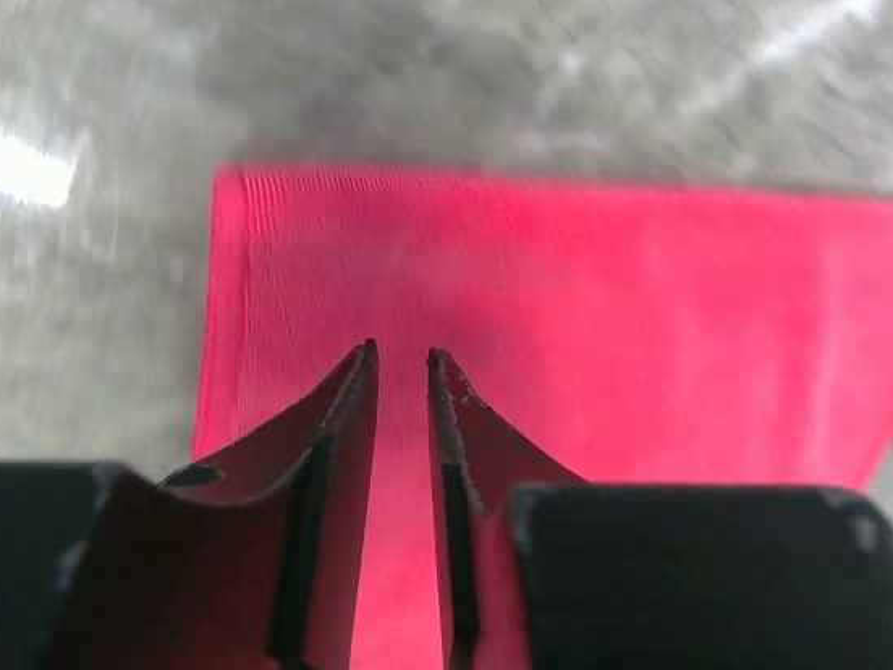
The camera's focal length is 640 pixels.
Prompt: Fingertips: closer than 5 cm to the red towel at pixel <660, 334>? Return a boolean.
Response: False

